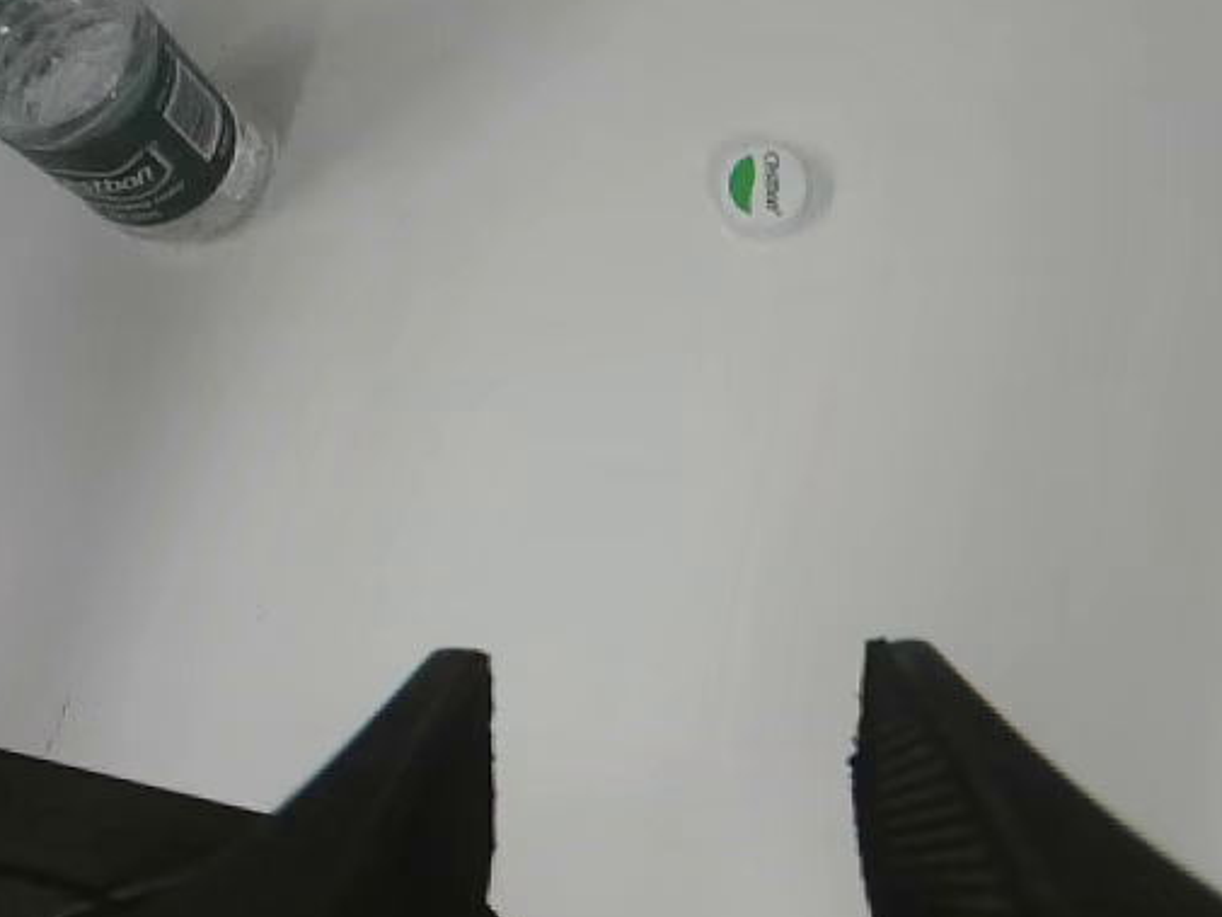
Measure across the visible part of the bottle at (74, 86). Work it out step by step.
Actual span: about 5.6 cm
Edge pixels: (14, 149), (151, 9)
Span in the image = sqrt((151 - 14)^2 + (149 - 9)^2) = 196 px
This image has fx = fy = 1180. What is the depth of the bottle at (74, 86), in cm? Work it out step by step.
Depth = focal length * actual span / span in the image = 1180 * 5.6 / 196 = 33.7 cm
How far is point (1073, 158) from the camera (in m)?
0.407
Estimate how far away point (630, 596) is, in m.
0.389
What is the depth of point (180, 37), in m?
0.436
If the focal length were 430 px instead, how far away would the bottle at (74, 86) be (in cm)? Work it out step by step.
Depth = focal length * actual span / span in the image = 430 * 5.6 / 196 = 12.3 cm
